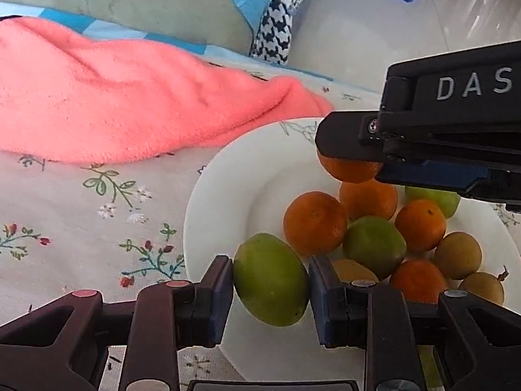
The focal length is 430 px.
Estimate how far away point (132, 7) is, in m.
0.354
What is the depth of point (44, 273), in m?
0.173
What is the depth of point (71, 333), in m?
0.074
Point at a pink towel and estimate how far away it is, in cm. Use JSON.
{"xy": [23, 85], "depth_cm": 22.4}
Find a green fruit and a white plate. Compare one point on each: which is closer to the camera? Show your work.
Green fruit: pixel (374, 243), depth ≈ 20.1 cm
White plate: pixel (243, 194), depth ≈ 22.5 cm
Compare the depths: 20.1 < 22.5
Answer: green fruit
